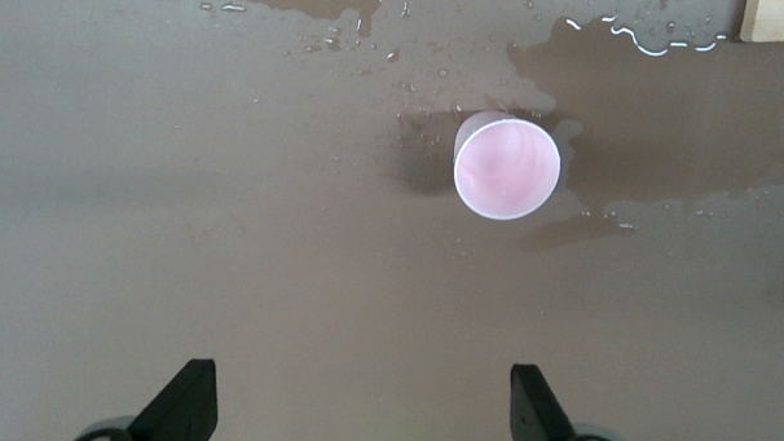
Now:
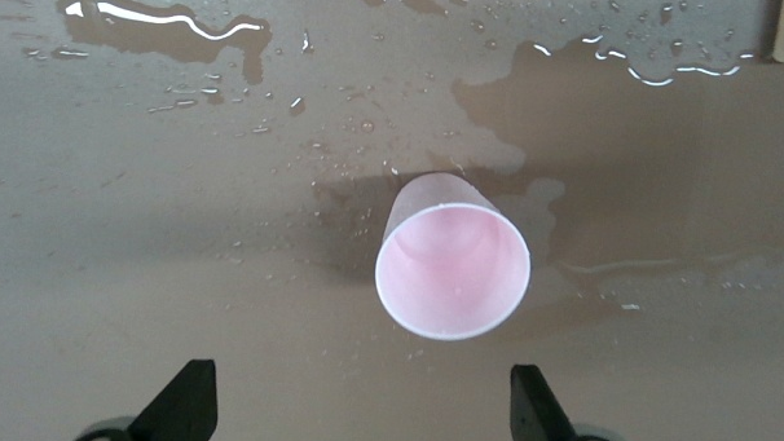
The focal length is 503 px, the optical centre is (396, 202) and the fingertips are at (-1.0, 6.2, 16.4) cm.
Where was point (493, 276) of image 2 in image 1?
[531, 182]
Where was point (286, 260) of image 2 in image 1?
[371, 173]
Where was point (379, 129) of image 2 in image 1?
[451, 76]
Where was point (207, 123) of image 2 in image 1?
[326, 65]
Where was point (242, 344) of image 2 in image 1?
[330, 239]
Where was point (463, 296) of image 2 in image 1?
[507, 197]
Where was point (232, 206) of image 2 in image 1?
[336, 129]
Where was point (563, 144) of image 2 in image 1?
[584, 95]
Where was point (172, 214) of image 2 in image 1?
[291, 132]
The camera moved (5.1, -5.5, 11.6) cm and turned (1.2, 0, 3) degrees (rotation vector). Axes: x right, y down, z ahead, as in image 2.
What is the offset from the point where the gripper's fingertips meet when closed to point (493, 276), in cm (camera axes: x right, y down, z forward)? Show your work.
Same point in image 1: (531, 182)
Lens distortion: small
Corrected for the turn = (531, 182) rotated by (-1.2, 0, -3) degrees = (530, 186)
Parallax in y = 186 − 276 = -90 px
Pixels from centre = 186 − 202 = -16 px
Depth = (focal length × move down − pixels from centre × move ahead) ÷ parallax = (503 × (-5.5) − (-16) × 11.6) ÷ (-90) = (-2766.5 − (-185.6)) ÷ (-90) = -2580.9 ÷ (-90) = 28.7 cm
Right of the camera = (x − centre x) × depth ÷ focal length = (493 − 396) × 28.7 ÷ 503 = 5.5 cm
Down from the camera = (y − centre y) × depth ÷ focal length = (276 − 202) × 28.7 ÷ 503 = 4.2 cm
Offset = (right, down, depth) − fingertips = (5.5, 4.2, 28.7) − (-1.0, 6.2, 16.4) = (6.5, -2.0, 12.3) cm
Is that point where the fingertips would close? no
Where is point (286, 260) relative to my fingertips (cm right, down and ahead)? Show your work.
Same point in image 1: (371, 173)
Lens distortion: small
Corrected for the turn = (371, 173) rotated by (-1.2, 0, -3) degrees = (370, 185)
Parallax in x = 370 − 286 = 84 px
Pixels from centre = 370 − 396 = -26 px
Depth = (focal length × move right − pixels from centre × move ahead) ÷ parallax = (503 × 5.1 − (-26) × 11.6) ÷ 84 = (2565.3 − (-301.6)) ÷ 84 = 2866.9 ÷ 84 = 34.1 cm
Right of the camera = (x − centre x) × depth ÷ focal length = (286 − 396) × 34.1 ÷ 503 = -7.5 cm
Down from the camera = (y − centre y) × depth ÷ focal length = (260 − 202) × 34.1 ÷ 503 = 3.9 cm
Offset = (right, down, depth) − fingertips = (-7.5, 3.9, 34.1) − (-1.0, 6.2, 16.4) = (-6.5, -2.3, 17.7) cm
Is that point where the fingertips would close? no
